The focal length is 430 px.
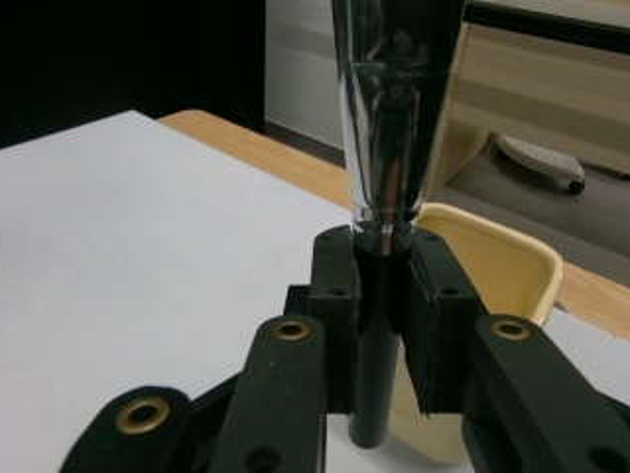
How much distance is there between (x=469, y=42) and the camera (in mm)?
1258

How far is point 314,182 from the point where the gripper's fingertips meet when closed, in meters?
0.396

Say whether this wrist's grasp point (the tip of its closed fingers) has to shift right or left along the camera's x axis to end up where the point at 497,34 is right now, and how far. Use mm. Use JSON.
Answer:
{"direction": "right", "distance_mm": 509}

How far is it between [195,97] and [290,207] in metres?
1.121

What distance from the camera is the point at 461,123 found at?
141.6cm

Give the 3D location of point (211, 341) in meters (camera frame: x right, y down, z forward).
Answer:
(-0.069, 0.071, 0.291)

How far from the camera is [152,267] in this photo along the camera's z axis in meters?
0.349

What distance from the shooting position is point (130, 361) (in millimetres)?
277

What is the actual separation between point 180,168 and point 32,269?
18.2 cm

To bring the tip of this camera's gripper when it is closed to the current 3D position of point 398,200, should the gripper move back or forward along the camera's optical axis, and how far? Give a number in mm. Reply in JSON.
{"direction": "back", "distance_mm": 42}

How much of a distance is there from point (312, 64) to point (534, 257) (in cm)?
156.5

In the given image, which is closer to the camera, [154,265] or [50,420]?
[50,420]

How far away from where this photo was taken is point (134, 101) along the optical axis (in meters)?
1.241

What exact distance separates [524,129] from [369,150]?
1.407 metres

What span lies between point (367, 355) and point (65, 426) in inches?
8.96

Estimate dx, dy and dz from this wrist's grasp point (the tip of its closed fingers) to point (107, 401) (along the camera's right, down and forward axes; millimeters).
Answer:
(-136, 89, 144)

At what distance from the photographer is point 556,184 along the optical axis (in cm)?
173.7

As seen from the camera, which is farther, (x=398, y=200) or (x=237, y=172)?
(x=237, y=172)

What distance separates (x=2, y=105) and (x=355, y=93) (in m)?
1.158

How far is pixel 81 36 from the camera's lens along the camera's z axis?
1.035m

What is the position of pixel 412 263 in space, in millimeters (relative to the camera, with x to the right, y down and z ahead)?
(18, 5, 79)

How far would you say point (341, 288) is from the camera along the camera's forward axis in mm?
67

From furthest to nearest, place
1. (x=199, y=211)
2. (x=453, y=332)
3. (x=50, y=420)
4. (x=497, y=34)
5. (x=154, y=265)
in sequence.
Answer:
(x=497, y=34), (x=199, y=211), (x=154, y=265), (x=50, y=420), (x=453, y=332)

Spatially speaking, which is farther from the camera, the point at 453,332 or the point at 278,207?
the point at 278,207

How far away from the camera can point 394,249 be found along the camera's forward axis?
7.6cm

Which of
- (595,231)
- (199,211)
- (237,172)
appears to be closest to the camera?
(199,211)

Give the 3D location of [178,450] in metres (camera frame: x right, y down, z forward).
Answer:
(-0.015, 0.023, 0.047)
